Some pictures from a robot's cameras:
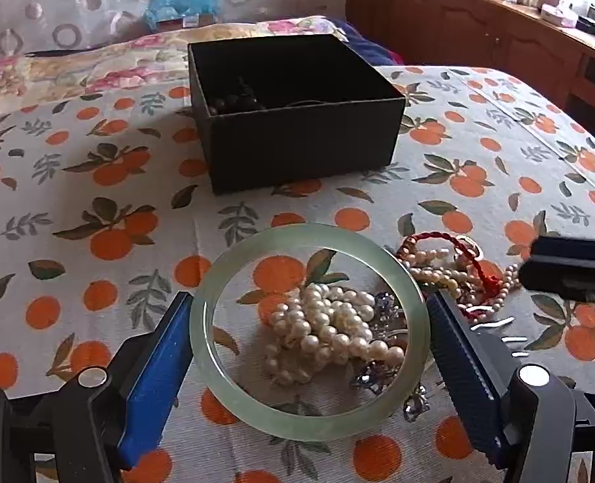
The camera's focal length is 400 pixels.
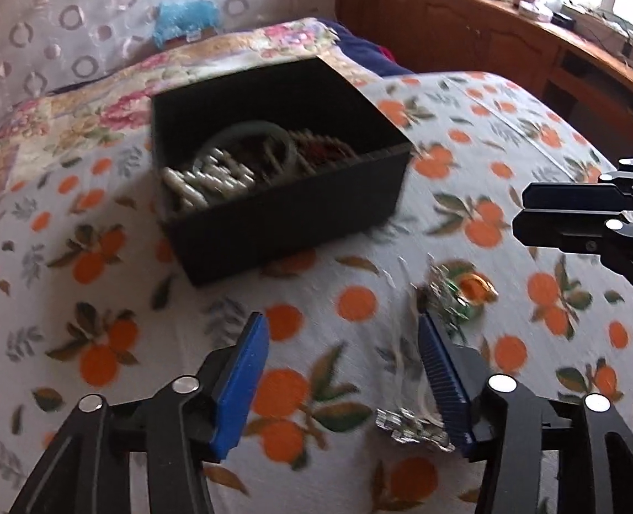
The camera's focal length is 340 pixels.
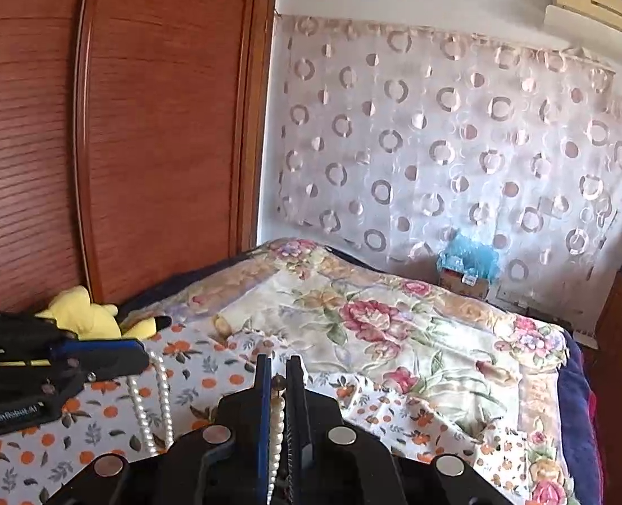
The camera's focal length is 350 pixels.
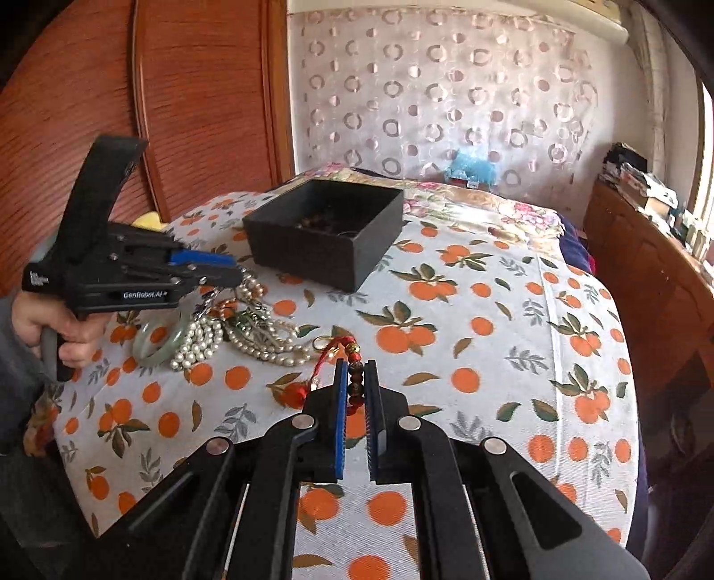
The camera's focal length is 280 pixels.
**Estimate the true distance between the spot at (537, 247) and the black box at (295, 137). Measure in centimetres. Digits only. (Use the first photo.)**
15.0

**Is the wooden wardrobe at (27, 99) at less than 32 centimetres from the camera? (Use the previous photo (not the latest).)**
Nope.

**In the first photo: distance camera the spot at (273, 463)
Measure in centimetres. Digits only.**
14.3

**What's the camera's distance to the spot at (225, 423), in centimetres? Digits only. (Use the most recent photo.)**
15.6

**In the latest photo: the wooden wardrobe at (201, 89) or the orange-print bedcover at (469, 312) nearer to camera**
orange-print bedcover

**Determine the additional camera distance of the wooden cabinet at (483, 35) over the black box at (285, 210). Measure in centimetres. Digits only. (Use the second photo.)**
89.6

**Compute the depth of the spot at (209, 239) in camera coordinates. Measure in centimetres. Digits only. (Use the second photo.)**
14.9

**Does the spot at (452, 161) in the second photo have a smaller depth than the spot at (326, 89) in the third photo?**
Yep.

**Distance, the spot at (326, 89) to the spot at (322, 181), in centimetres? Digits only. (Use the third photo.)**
61.4

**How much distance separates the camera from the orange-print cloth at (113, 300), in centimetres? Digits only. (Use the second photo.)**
17.0

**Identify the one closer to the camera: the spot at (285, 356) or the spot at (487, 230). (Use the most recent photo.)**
spot at (285, 356)

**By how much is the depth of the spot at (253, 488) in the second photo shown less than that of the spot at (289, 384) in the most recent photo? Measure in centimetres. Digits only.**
5.9

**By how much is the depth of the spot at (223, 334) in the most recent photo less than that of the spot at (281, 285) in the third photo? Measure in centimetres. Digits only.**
109.9

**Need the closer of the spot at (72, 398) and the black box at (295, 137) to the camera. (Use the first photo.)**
spot at (72, 398)

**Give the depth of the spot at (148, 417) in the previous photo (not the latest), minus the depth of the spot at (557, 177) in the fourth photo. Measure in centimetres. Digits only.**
-105.6

